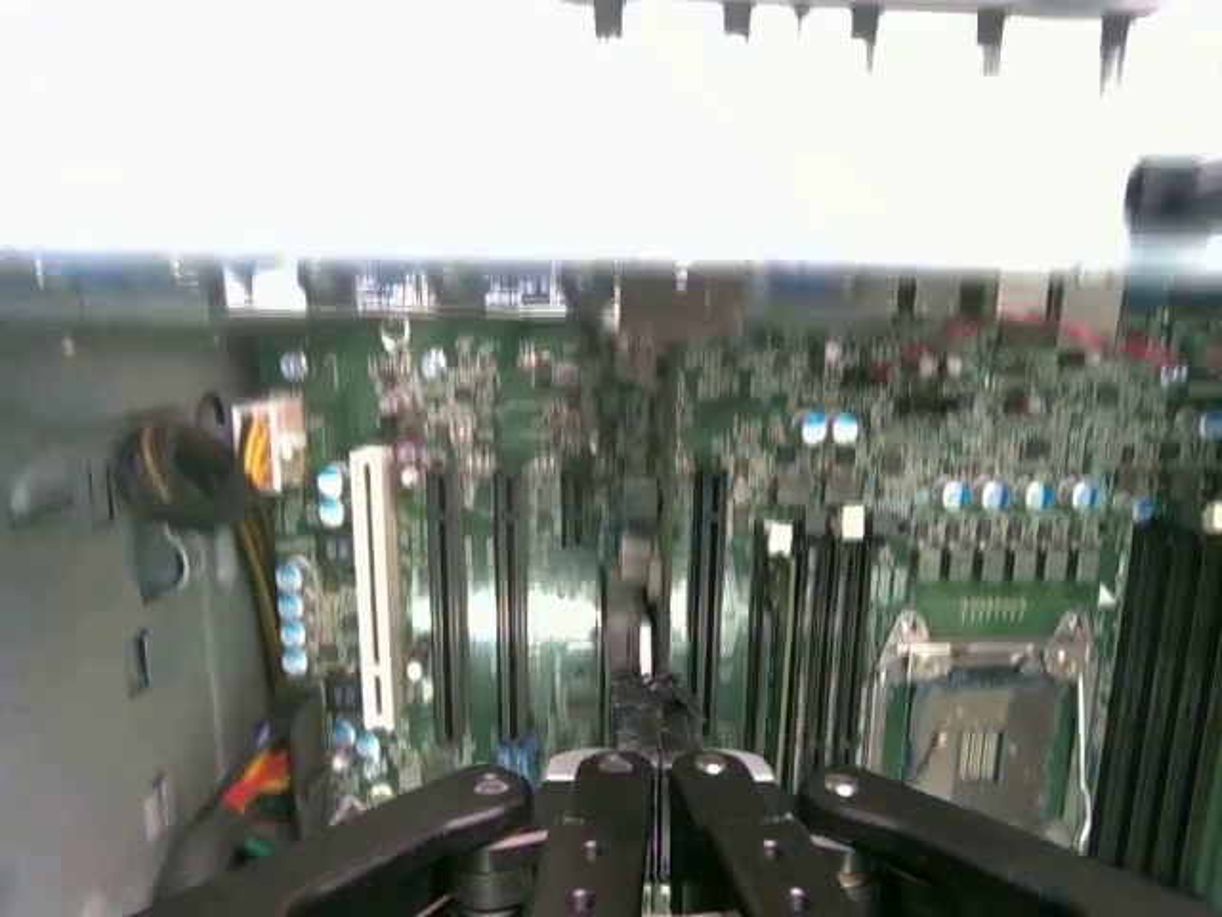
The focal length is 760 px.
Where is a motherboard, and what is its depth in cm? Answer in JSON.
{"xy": [875, 491], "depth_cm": 23.5}
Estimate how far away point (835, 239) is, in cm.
7.6
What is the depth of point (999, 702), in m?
0.25
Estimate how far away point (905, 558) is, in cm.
23.9
